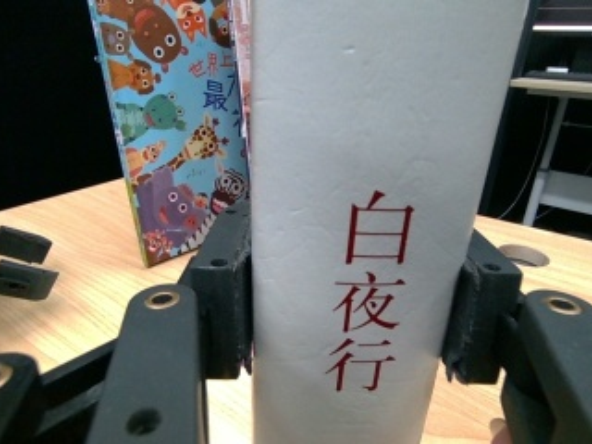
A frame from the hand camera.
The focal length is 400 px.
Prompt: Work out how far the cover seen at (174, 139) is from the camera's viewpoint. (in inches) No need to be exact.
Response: Looks like 15 in.

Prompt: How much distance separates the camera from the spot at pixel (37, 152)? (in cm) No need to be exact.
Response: Depth: 103 cm.

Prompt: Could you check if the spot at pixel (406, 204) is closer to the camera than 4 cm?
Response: no

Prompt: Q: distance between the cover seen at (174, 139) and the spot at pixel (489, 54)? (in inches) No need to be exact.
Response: Estimated: 14 in.

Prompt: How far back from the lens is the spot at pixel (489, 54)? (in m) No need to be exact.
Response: 0.06 m.

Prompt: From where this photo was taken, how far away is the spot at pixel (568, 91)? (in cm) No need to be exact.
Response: Maybe 123 cm.

